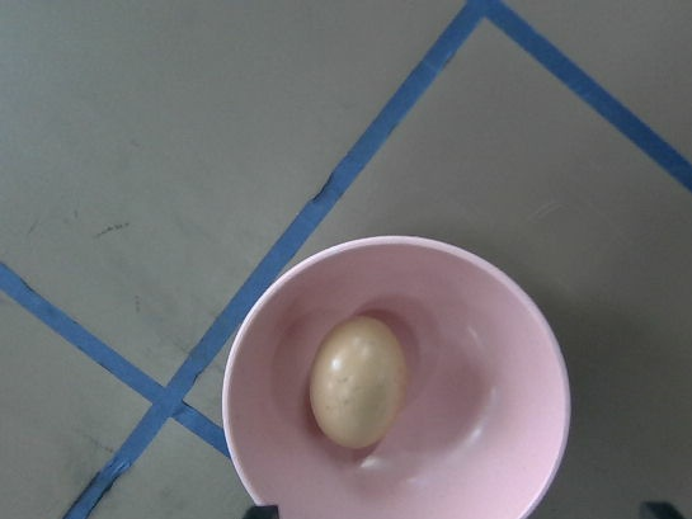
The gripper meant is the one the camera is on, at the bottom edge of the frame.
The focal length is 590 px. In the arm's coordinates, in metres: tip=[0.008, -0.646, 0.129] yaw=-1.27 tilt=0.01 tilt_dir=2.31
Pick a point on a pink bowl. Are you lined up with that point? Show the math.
Pink bowl: at (466, 459)
Going straight down, the gripper lands at: (438, 401)
Offset right in the image ≈ 0.012 m
Offset up in the image ≈ -0.025 m
Image right, in the arm's axes = (cos(yaw), sin(yaw)) = (cos(-1.27), sin(-1.27)) = (0.296, -0.955)
Image up, in the arm's axes = (-sin(yaw), cos(yaw)) = (0.955, 0.296)
Move = offset right * image right + offset up * image up = 0.012 * (0.296, -0.955) + (-0.025) * (0.955, 0.296) = (-0.020, -0.019) m
Target = tip + move = (0.008, -0.646) + (-0.020, -0.019) = (-0.012, -0.665) m
Distance to move = sqrt((-0.020)^2 + (-0.019)^2) = 0.028 m
Lined up (within 0.02 m)? 0.028 >= 0.02, so no
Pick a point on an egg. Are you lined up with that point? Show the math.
Egg: at (359, 362)
Going straight down, the gripper lands at: (438, 401)
Offset right in the image ≈ -0.035 m
Offset up in the image ≈ 0.022 m
Image right, in the arm's axes = (cos(yaw), sin(yaw)) = (cos(-1.27), sin(-1.27)) = (0.296, -0.955)
Image up, in the arm's axes = (-sin(yaw), cos(yaw)) = (0.955, 0.296)
Move = offset right * image right + offset up * image up = -0.035 * (0.296, -0.955) + 0.022 * (0.955, 0.296) = (0.011, 0.040) m
Target = tip + move = (0.008, -0.646) + (0.011, 0.040) = (0.019, -0.606) m
Distance to move = sqrt(0.011^2 + 0.040^2) = 0.041 m
Lined up (within 0.02 m)? 0.041 >= 0.02, so no
